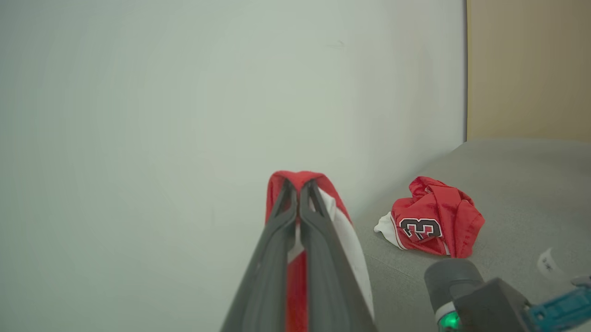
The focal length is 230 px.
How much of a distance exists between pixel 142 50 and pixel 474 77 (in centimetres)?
143.6

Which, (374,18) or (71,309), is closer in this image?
(71,309)

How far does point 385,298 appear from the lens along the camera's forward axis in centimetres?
49.1

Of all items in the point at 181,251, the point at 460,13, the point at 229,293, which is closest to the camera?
the point at 181,251

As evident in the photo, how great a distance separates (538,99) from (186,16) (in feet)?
4.733

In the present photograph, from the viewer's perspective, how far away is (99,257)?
0.414 metres

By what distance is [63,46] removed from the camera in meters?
0.337

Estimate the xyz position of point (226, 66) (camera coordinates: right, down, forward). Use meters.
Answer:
(-0.162, -0.248, 0.500)

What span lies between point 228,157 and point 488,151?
97.5 centimetres

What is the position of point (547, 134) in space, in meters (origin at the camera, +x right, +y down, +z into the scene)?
(1.192, -0.200, 1.001)

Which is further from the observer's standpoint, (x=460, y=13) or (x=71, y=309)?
(x=460, y=13)

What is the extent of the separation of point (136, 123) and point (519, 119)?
1.562 metres

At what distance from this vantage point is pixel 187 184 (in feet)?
1.617

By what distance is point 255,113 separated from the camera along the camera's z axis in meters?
0.562

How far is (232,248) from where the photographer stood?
0.576 metres

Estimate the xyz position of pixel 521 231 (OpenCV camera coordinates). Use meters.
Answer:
(0.477, 0.119, 0.455)

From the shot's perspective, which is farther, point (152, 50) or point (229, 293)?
point (229, 293)

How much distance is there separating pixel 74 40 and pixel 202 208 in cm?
38.2

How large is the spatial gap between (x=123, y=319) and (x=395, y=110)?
1.066 m

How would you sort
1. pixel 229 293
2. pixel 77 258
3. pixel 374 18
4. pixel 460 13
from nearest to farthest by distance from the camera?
pixel 77 258 < pixel 229 293 < pixel 374 18 < pixel 460 13

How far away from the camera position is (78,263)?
39.4cm

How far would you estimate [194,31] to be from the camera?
45.0 centimetres

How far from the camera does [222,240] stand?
1.827ft
